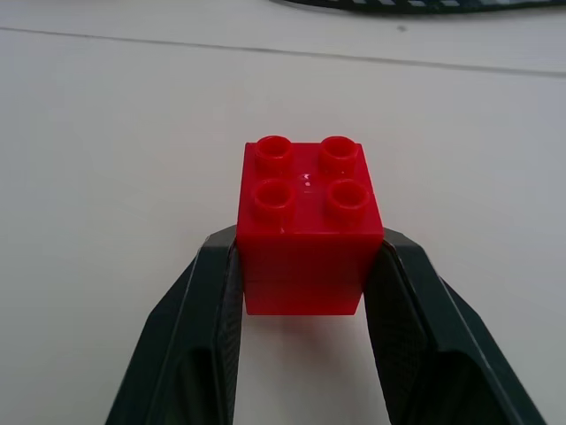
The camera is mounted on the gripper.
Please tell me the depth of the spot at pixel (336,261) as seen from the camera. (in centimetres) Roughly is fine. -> It's about 8 cm away.
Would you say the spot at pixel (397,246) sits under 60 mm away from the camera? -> No
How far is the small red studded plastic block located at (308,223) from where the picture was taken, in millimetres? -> 76 mm, roughly.
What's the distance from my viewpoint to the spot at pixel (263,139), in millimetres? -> Approximately 89 mm.
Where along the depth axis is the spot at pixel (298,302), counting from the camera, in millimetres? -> Close to 93 mm.
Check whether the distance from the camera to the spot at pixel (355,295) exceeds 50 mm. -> Yes
